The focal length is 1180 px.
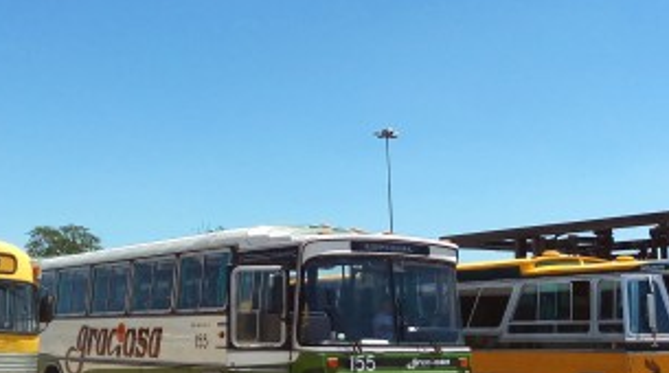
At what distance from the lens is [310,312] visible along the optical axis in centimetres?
1477

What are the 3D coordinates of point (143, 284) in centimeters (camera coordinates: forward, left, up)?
(1853, 299, -153)

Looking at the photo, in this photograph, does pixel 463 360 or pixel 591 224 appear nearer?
pixel 463 360

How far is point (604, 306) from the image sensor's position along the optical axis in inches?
676

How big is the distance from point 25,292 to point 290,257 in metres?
3.43

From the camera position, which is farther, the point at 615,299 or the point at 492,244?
the point at 492,244

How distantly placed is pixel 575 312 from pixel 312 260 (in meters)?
4.94

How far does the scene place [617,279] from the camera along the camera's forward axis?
55.8 feet

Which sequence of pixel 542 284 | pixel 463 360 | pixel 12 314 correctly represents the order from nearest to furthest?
pixel 12 314
pixel 463 360
pixel 542 284

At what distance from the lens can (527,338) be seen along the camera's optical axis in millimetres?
18765

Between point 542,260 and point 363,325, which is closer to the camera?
point 363,325

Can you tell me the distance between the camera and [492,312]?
64.8ft

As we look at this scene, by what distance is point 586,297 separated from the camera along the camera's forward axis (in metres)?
17.5

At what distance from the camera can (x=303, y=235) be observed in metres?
15.2

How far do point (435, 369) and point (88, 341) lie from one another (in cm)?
750

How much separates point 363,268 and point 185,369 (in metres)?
3.29

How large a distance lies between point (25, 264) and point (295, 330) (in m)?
3.46

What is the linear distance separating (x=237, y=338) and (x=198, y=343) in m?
1.28

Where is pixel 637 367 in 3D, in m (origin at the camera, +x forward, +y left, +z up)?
(16.49, -4.26, -2.55)

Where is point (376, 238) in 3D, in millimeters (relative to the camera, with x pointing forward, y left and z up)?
(15291, -543, -672)

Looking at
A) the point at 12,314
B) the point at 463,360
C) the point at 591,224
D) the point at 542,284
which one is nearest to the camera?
the point at 12,314

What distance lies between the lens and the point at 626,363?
16.6 meters

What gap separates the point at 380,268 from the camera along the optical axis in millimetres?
15193
